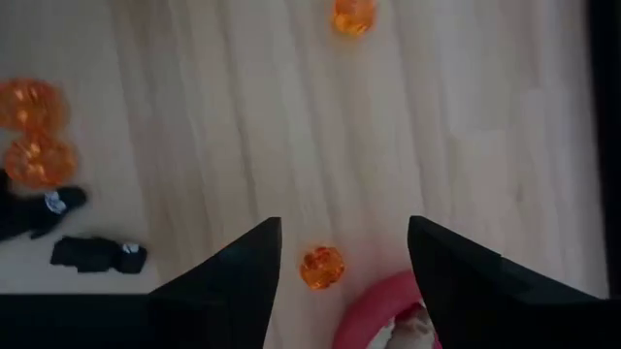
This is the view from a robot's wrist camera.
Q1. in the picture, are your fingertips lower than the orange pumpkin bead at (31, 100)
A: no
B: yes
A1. B

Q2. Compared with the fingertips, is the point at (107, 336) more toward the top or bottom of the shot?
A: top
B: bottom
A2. B

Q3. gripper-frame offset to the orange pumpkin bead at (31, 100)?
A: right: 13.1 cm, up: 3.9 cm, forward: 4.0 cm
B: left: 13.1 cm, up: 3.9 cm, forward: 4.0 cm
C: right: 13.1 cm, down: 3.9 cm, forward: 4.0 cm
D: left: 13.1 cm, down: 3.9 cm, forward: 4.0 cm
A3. B

